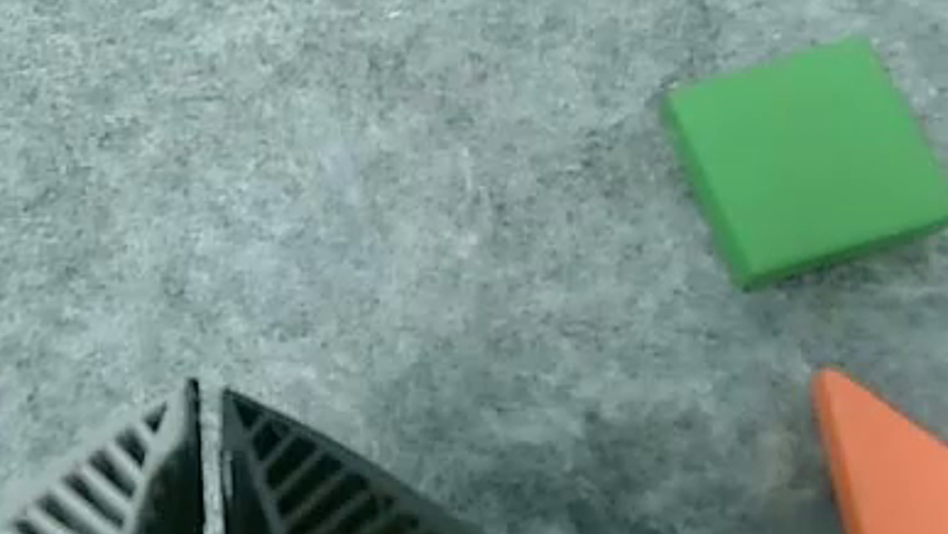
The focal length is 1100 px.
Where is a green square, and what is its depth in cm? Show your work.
Position in the image: (807, 157)
Edge pixels: (696, 193), (918, 126)
Span in pixels = sqrt((918 - 696)^2 + (193 - 126)^2) = 232 px
Actual span ≈ 3.7 cm
Distance from the camera = focal length * actual span / span in pixels = 1100 * 3.7 / 232 = 17.5 cm
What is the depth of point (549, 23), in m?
0.22
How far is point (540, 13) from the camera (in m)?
0.22
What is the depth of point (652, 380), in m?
0.18
